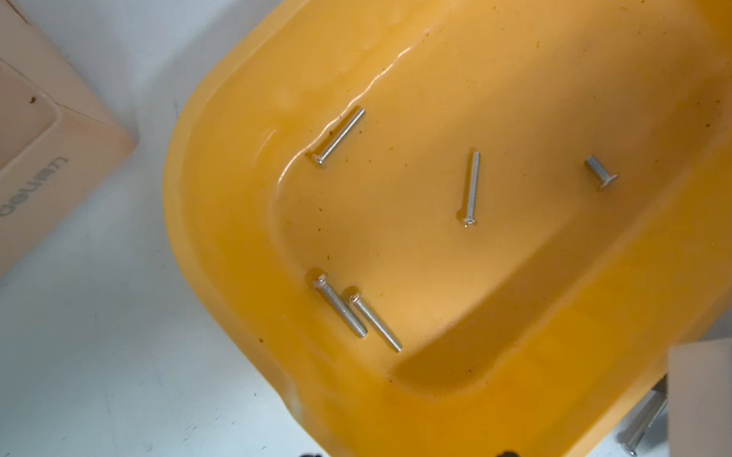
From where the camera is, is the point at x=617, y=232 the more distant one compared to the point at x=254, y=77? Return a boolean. True
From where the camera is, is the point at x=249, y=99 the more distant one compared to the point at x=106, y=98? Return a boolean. False
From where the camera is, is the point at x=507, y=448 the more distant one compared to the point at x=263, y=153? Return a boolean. False
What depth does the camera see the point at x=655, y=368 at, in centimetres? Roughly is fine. 12 centimeters, roughly.
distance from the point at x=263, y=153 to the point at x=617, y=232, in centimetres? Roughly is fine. About 17 centimeters, straight-line.
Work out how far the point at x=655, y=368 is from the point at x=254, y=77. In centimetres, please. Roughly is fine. Around 16 centimeters, point to point.
